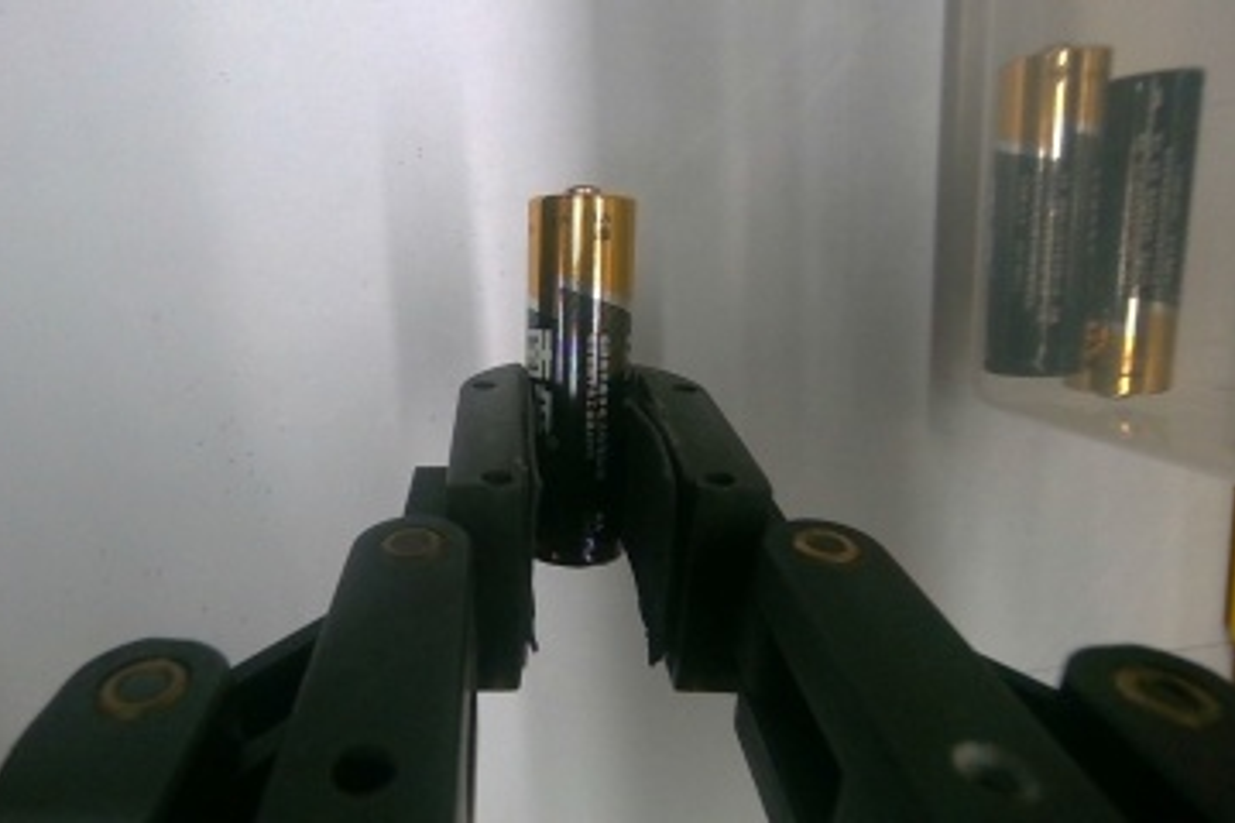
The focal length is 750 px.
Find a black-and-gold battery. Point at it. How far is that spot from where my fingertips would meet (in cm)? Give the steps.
Where the fingertips would meet: at (575, 454), depth ≈ 11.2 cm
Black-and-gold battery: at (581, 221), depth ≈ 8.0 cm
Ahead = object depth − fingertip depth = 8.0 − 11.2 = -3.2 cm
Right of the fingertips ≈ -0.2 cm
Down from the fingertips ≈ -2.7 cm
Straight-line distance = √(ahead² + right² + down²) = √((-3.2)² + (-0.2)² + (-2.7)²) = 4.2 cm
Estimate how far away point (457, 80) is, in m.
0.14
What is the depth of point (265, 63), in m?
0.13
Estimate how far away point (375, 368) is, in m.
0.14
